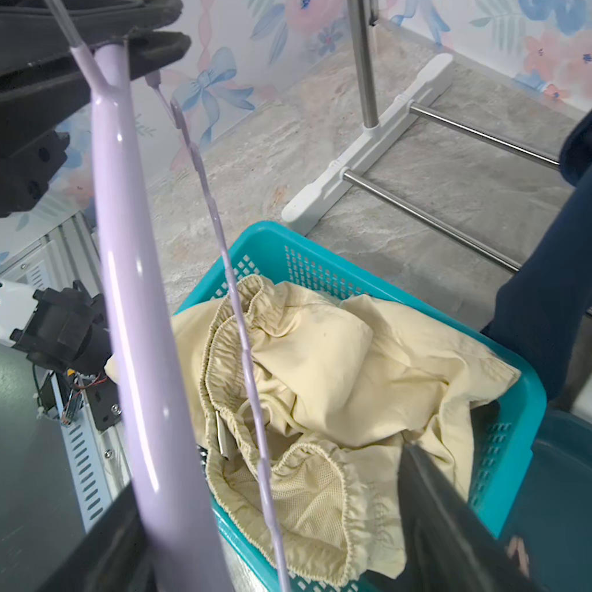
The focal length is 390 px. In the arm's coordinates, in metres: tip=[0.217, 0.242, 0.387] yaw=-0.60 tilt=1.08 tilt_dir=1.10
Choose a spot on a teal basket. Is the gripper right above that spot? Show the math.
Teal basket: at (271, 251)
Spot straight below the gripper: (371, 512)
Gap right in the image ≈ -0.106 m
Gap up in the image ≈ 0.269 m
Image right, in the arm's axes = (cos(yaw), sin(yaw)) = (cos(-0.60), sin(-0.60)) = (0.825, -0.565)
Image up, in the arm's axes = (-sin(yaw), cos(yaw)) = (0.565, 0.825)
Move = gap right × image right + gap up × image up = -0.106 × (0.825, -0.565) + 0.269 × (0.565, 0.825) = (0.065, 0.282) m
New position = tip + move = (0.217, 0.242) + (0.065, 0.282) = (0.282, 0.524) m
Distance to move = √(0.065² + 0.282²) = 0.289 m
Lined up (within 0.02 m)? 0.289 ≥ 0.02, so no
